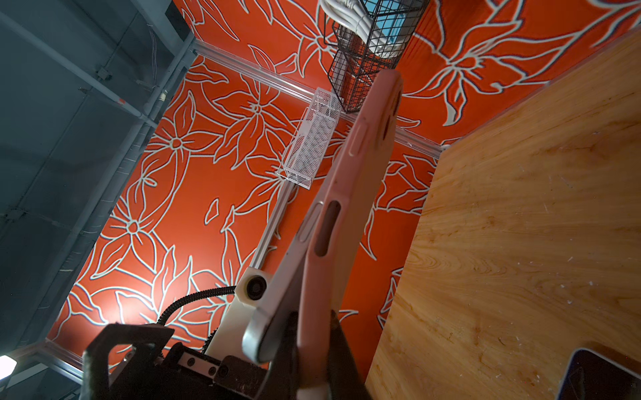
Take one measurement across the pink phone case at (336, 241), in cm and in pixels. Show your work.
True span ≈ 12.9 cm
Edges: (299, 370), (386, 70)
Span in pixels = √((386 - 299)² + (370 - 70)²) = 312 px
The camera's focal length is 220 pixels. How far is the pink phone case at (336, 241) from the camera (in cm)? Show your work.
Depth = focal length × true span / span in pixels = 220 × 12.9 / 312 = 9.1 cm
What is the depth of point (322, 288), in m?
0.07
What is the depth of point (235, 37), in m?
0.72
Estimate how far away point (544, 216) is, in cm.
31.4
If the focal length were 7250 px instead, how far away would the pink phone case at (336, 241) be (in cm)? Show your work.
Depth = focal length × true span / span in pixels = 7250 × 12.9 / 312 = 299.8 cm
